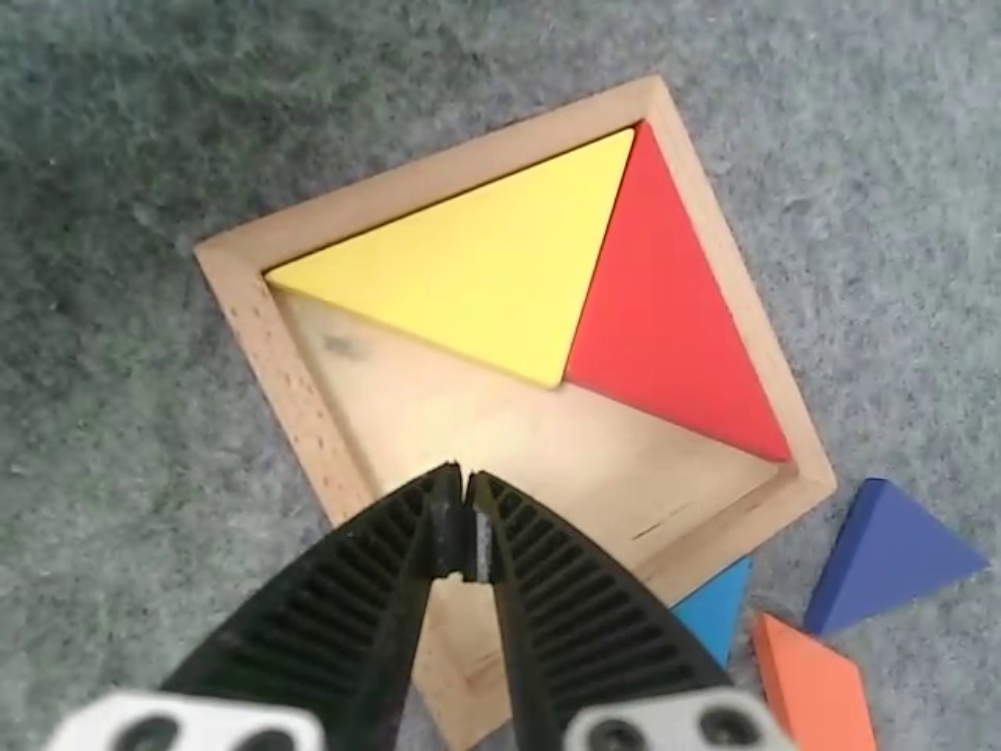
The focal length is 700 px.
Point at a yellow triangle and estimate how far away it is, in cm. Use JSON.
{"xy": [480, 274], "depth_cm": 16.1}
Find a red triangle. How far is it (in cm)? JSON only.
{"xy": [659, 348], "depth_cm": 17.6}
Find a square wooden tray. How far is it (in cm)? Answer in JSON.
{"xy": [315, 384], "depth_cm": 15.3}
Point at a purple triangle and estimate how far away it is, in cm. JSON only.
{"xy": [895, 554], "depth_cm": 19.7}
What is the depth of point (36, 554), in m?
0.139
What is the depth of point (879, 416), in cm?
20.9
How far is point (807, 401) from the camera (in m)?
0.201
